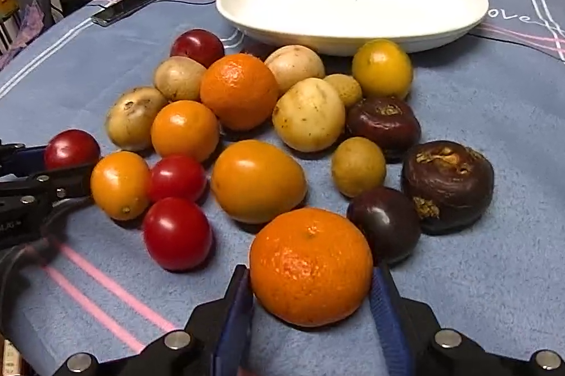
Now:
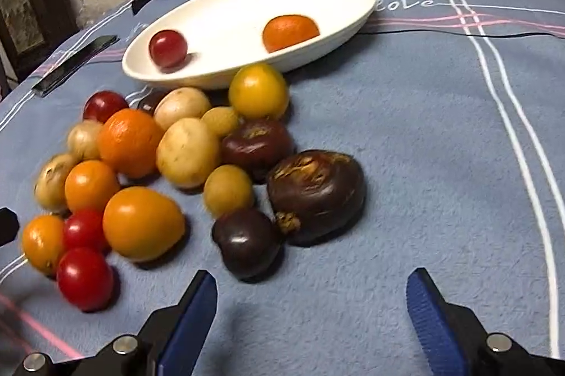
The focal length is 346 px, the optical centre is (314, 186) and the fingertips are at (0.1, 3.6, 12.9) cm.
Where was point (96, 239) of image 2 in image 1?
[190, 190]
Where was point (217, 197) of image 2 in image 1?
[356, 169]
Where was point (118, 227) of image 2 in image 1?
[235, 182]
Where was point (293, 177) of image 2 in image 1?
[437, 164]
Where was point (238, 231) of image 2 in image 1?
[384, 210]
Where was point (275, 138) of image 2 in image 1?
[408, 120]
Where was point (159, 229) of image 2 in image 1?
[283, 192]
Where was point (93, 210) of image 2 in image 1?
[190, 157]
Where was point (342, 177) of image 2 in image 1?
[481, 174]
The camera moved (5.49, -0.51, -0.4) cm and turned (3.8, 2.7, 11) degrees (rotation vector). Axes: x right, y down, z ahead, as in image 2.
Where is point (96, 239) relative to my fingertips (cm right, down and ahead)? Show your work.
Same point in image 1: (190, 190)
Lens distortion: too large to triangulate
Depth ≈ 16.0 cm
Right of the camera ≈ -11.9 cm
Down from the camera ≈ 2.9 cm
From the fingertips = (right, down, depth) − fingertips = (-11.9, 2.9, 16.0) − (0.1, 3.6, 12.9) = (-12.0, -0.7, 3.1) cm
Between the fingers? no
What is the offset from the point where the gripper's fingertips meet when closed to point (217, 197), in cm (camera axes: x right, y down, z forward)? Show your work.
Same point in image 1: (356, 169)
Lens distortion: small
Corrected for the turn = (356, 169) rotated by (-3.8, -2.7, -11) degrees = (338, 186)
Parallax in x = 338 − 217 = 121 px
Pixels from centre = 338 − 314 = 24 px
Depth = (focal length × move right − pixels from centre × move ahead) / parallax = (346 × 5.49 − 24 × (-0.4)) / 121 = (1899.54 − (-9.6)) / 121 = 1909.14 / 121 = 15.8 cm
Right of the camera = (x − centre x) × depth / focal length = (217 − 314) × 15.8 / 346 = -4.4 cm
Down from the camera = (y − centre y) × depth / focal length = (197 − 186) × 15.8 / 346 = 0.5 cm
From the fingertips = (right, down, depth) − fingertips = (-4.4, 0.5, 15.8) − (0.1, 3.6, 12.9) = (-4.5, -3.1, 2.9) cm
Between the fingers? no
